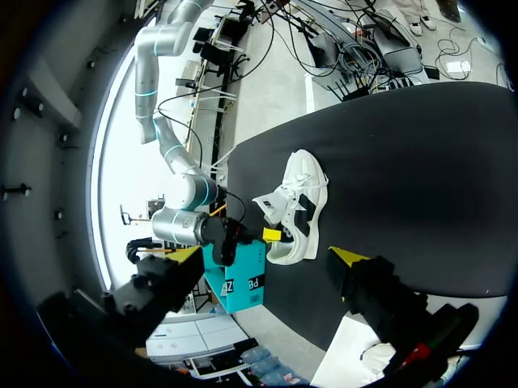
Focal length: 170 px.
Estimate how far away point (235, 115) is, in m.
2.843
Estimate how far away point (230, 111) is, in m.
3.067
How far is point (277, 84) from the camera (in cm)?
183.0
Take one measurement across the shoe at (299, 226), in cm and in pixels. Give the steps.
Physical size ≈ 22.8 cm
Edge pixels: (285, 170), (307, 258)
Size in pixels = √((307 - 285)² + (258 - 170)²) = 91 px
